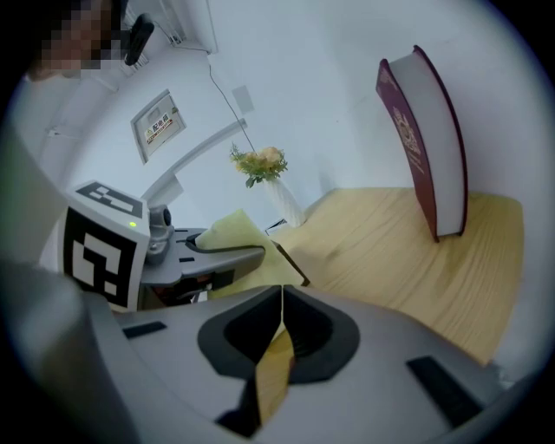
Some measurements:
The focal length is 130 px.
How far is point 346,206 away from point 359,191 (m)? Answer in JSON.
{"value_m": 0.091}

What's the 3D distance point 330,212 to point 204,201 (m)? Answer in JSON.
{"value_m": 0.887}

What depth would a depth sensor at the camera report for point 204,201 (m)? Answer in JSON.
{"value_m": 0.884}

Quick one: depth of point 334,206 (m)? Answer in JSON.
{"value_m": 0.418}

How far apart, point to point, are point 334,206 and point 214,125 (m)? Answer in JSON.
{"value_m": 0.977}

